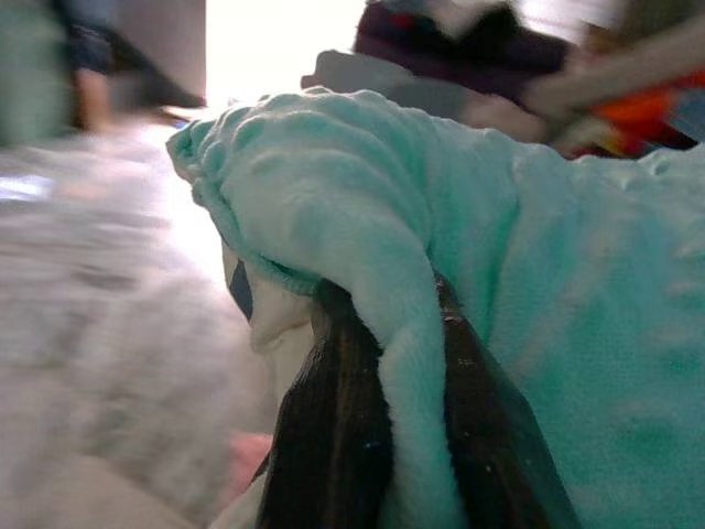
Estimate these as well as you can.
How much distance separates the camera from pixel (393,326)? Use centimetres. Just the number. 6.2
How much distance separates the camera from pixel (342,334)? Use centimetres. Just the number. 6.4
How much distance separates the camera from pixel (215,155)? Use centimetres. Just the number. 13.4
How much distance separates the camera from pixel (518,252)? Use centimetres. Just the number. 11.2
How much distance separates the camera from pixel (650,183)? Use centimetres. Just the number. 16.2
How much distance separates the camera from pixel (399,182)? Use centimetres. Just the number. 10.5
